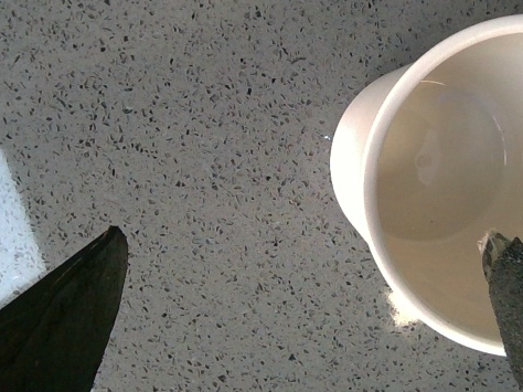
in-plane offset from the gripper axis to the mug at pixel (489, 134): Right: 9.5 cm; down: 2.4 cm.
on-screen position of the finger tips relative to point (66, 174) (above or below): Below.
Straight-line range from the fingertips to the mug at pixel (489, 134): 14.0 cm.
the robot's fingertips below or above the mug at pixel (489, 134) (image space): Below.
